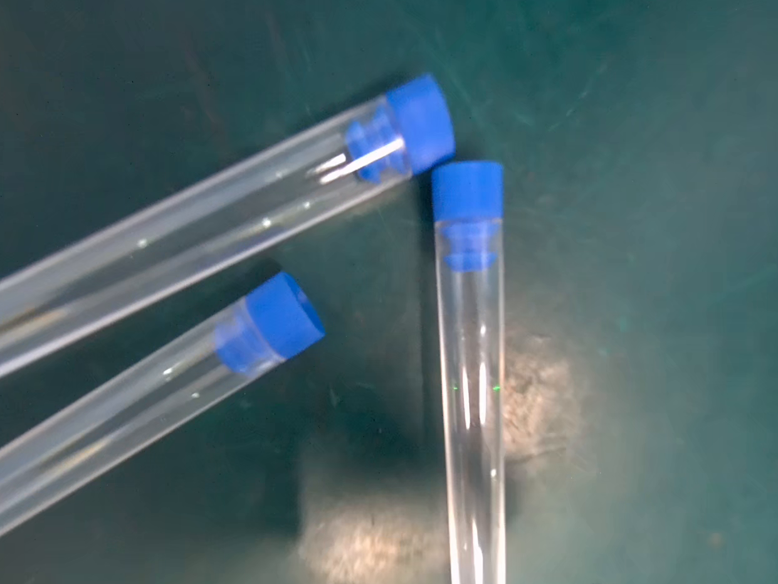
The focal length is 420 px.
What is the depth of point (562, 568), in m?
0.131
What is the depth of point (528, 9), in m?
0.096
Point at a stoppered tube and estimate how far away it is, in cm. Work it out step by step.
Pixel: (471, 440)
Opposite edges: (444, 434), (503, 431)
Size in the image = √((503 - 444)² + (434 - 431)²) = 59 px
True size ≈ 1.6 cm
Distance = focal length × true size / size in the image = 420 × 1.6 / 59 = 11.4 cm
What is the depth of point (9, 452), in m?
0.096
